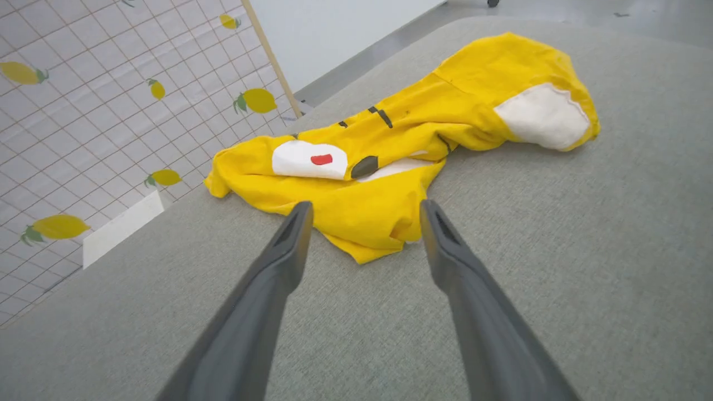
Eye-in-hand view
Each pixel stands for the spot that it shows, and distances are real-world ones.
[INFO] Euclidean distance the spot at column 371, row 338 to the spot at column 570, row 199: 18 centimeters
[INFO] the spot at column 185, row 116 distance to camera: 70 centimeters
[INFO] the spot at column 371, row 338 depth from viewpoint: 17 centimeters
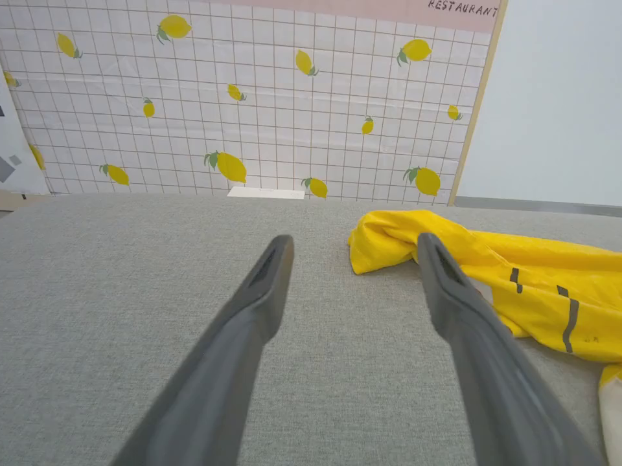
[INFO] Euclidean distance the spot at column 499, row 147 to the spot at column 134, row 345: 116 centimeters
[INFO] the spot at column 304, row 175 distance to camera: 94 centimeters
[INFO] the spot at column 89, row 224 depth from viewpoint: 38 centimeters
